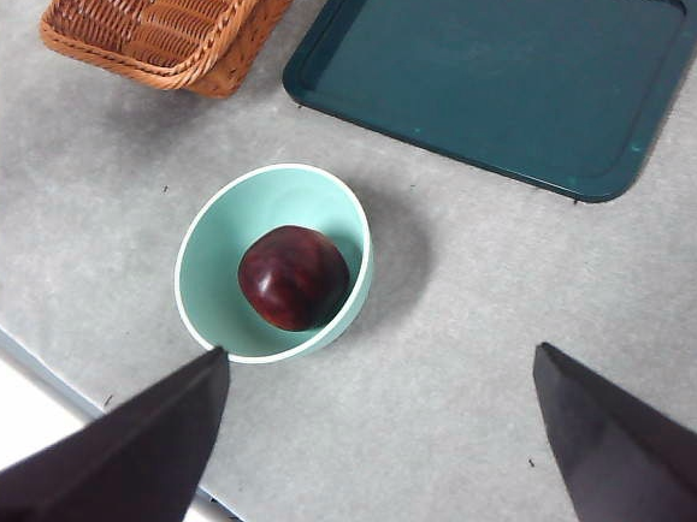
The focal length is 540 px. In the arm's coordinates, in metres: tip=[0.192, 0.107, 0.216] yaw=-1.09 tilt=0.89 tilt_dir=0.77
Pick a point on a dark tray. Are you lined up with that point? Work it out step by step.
Dark tray: at (498, 59)
Going straight down, the gripper lands at: (498, 446)
Offset right in the image ~ 0.024 m
Offset up in the image ~ 0.249 m
Image right, in the arm's axes = (cos(yaw), sin(yaw)) = (cos(-1.09), sin(-1.09)) = (0.462, -0.887)
Image up, in the arm's axes = (-sin(yaw), cos(yaw)) = (0.887, 0.462)
Move = offset right * image right + offset up * image up = 0.024 * (0.462, -0.887) + 0.249 * (0.887, 0.462) = (0.232, 0.094) m
Goal = tip + move = (0.192, 0.107) + (0.232, 0.094) = (0.424, 0.201) m
Distance to move = sqrt(0.232**2 + 0.094**2) = 0.250 m
Lined up (within 0.02 m)? 0.250 >= 0.02, so no
